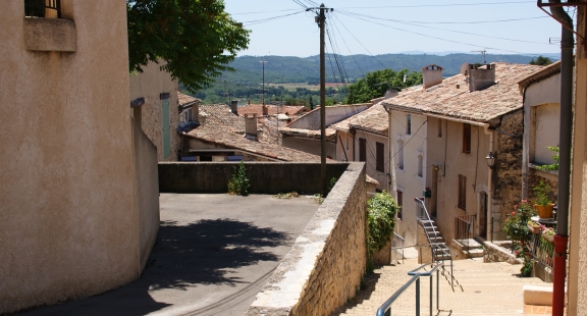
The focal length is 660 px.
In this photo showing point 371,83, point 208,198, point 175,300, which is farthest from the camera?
point 371,83

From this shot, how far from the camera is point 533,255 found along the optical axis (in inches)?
501

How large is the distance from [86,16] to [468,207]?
17057 mm

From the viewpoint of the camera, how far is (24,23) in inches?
278

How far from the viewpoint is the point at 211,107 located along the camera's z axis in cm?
4540

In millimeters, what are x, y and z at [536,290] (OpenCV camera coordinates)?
(3359, 1825, 8951)

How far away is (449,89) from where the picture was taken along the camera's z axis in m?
26.6

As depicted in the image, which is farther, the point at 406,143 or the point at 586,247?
the point at 406,143

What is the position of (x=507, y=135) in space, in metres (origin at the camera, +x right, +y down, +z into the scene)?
(6.34, -0.68, 19.28)

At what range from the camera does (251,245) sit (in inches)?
429

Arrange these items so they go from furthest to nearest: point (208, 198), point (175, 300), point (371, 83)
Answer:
point (371, 83) > point (208, 198) > point (175, 300)

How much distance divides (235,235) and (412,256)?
1668cm

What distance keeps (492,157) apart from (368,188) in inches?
202

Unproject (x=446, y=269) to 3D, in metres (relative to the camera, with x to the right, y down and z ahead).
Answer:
(3.69, 2.68, 15.67)

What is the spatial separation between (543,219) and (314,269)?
24.6 ft

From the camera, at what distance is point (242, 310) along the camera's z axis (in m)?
7.39

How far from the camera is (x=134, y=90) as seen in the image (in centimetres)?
1623

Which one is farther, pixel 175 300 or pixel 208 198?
pixel 208 198

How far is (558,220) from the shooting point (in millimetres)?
6391

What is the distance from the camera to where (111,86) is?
26.3 feet

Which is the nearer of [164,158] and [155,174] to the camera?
[155,174]

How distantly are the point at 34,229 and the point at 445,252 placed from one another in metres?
15.5

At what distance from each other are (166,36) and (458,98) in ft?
51.1
